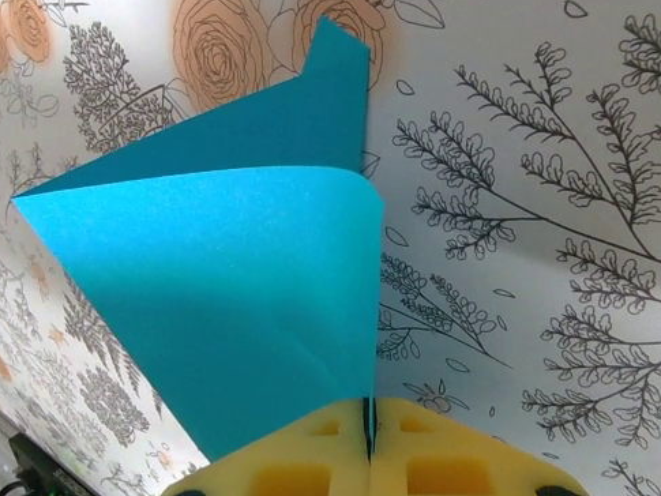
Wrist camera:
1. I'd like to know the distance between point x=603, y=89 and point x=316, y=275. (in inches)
They're about 2.4 inches apart.
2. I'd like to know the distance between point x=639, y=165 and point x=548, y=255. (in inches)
They're about 1.0 inches apart.
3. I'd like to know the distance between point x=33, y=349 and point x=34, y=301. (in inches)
They're about 2.3 inches apart.
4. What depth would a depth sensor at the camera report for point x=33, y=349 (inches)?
It's about 14.4 inches away.
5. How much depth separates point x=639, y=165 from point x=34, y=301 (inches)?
Roughly 9.3 inches farther from the camera.
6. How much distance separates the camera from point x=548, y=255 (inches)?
It's 4.3 inches away.
